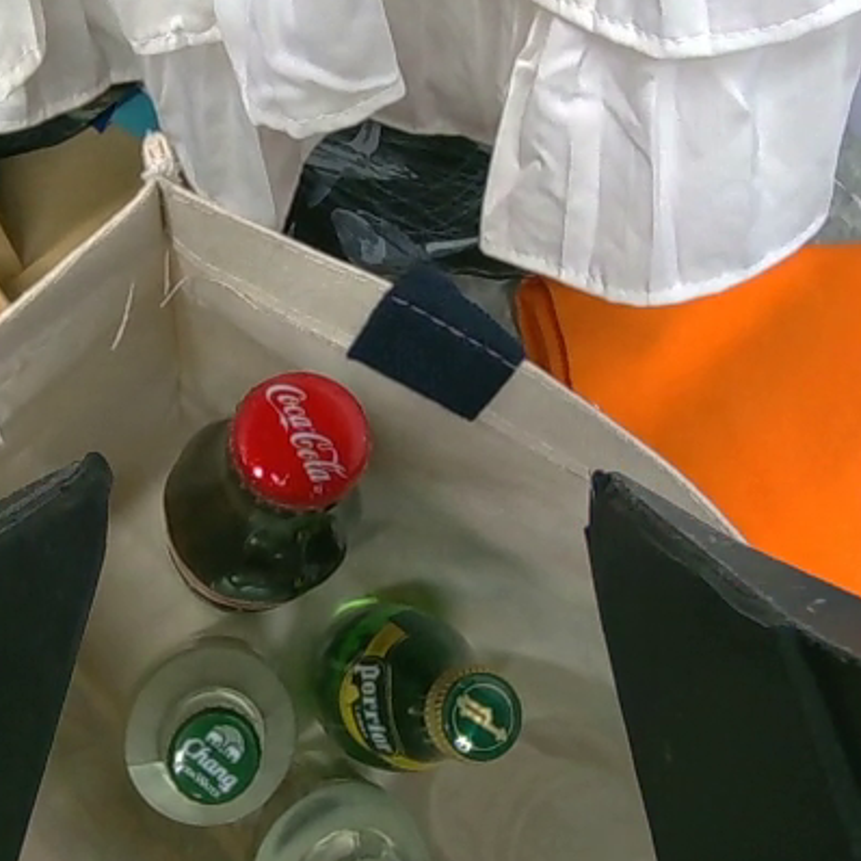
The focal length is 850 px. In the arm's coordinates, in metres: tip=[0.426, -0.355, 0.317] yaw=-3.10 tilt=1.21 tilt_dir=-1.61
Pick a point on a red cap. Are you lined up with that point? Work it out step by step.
Red cap: pixel (297, 442)
Where the gripper would land if lowered straight down: (334, 497)
Error right in the image ~ -0.008 m
Error up in the image ~ 0.010 m
Image right, in the arm's axes = (cos(yaw), sin(yaw)) = (cos(-3.10), sin(-3.10)) = (-0.999, -0.042)
Image up, in the arm's axes = (-sin(yaw), cos(yaw)) = (0.042, -0.999)
Move = error right * image right + error up * image up = -0.008 * (-0.999, -0.042) + 0.010 * (0.042, -0.999) = (0.008, -0.010) m
Goal = tip + move = (0.426, -0.355) + (0.008, -0.010) = (0.434, -0.365) m
Length of the move = sqrt(0.008**2 + (-0.010)**2) = 0.013 m
Lined up (within 0.02 m)? 0.013 < 0.02, so yes
